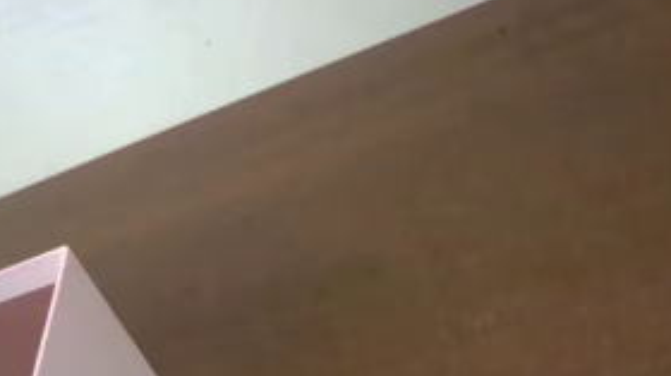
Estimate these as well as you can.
So which is further, the point at (166, 10) or the point at (432, 221)?
Options: the point at (166, 10) | the point at (432, 221)
the point at (166, 10)
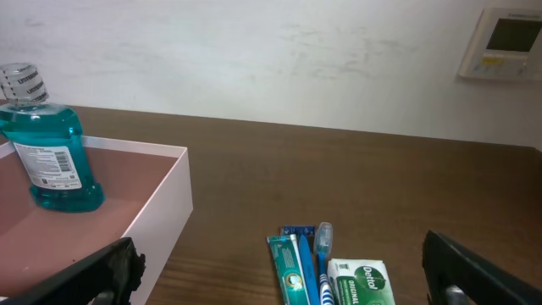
So which is further, the point at (167, 88) or the point at (430, 163)?
Options: the point at (430, 163) | the point at (167, 88)
the point at (167, 88)
